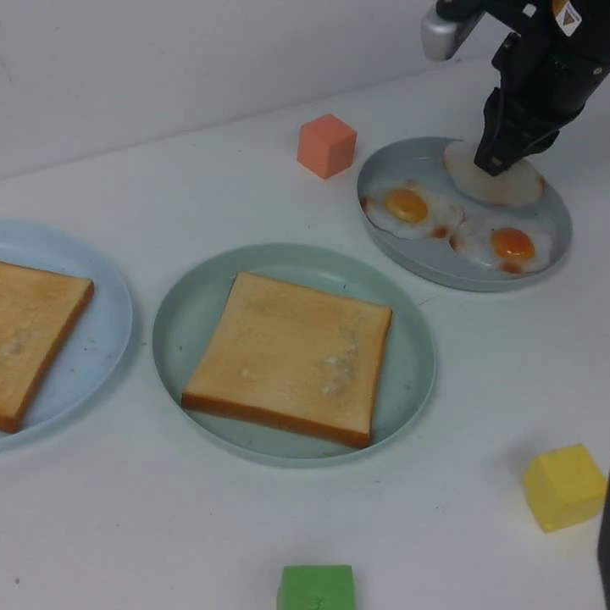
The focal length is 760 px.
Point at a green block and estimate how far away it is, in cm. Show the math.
Location: (318, 585)
Edges: (280, 587), (353, 587)
Size in the image = 353 - 280 = 73 px
Physical size ≈ 3.6 cm
Distance = focal length · physical size / size in the image = 760 · 3.6 / 73 = 37.5 cm
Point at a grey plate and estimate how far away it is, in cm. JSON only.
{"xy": [409, 159], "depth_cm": 69.2}
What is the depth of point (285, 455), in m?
0.463
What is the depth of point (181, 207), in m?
0.607
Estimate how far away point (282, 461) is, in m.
0.445
